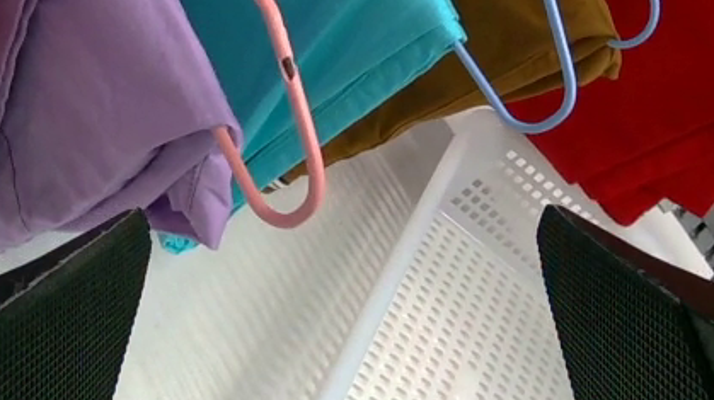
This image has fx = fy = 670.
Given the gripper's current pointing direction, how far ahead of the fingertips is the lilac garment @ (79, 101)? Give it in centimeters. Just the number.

7.5

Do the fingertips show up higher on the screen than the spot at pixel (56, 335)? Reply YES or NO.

YES

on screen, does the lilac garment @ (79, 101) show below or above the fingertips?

above

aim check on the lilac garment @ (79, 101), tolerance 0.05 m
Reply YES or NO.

NO

